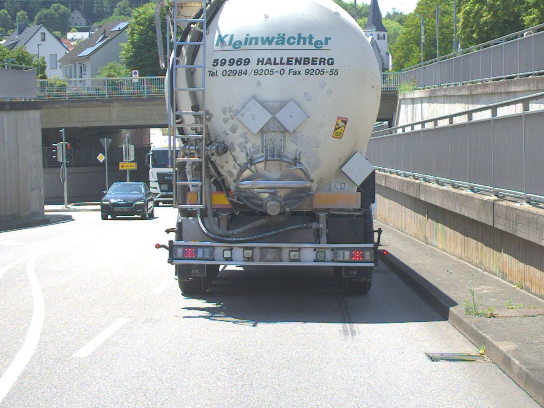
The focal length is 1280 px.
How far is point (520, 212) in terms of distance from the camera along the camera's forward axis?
1557 cm

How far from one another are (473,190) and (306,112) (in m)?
8.09

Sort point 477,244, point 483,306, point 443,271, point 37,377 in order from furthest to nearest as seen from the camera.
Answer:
point 477,244, point 443,271, point 483,306, point 37,377

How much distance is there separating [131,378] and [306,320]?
4014 mm

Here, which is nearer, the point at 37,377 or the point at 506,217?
the point at 37,377

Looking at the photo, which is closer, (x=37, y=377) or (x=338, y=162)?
(x=37, y=377)

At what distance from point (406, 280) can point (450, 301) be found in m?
4.55

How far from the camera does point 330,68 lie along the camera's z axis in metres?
14.1

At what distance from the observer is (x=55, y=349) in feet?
37.2

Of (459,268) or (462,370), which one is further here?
(459,268)

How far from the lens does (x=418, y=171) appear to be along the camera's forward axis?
31.4 m

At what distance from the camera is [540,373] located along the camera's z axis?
925 cm

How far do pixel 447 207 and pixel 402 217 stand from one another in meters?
10.8

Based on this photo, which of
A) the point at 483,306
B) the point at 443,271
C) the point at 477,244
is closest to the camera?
the point at 483,306

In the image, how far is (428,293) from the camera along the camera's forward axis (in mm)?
17047

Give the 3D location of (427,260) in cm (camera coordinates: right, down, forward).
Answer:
(260, 95, 2142)

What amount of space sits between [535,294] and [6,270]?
31.4 ft

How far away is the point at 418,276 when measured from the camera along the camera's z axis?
1899 cm

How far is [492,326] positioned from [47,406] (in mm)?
4984

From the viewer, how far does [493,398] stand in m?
8.88

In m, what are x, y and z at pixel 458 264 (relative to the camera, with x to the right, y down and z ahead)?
(2.95, 0.96, 20.23)

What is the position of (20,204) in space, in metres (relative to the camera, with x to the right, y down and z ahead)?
(-8.70, 0.01, 44.56)

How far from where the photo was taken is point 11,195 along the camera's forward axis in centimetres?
4322
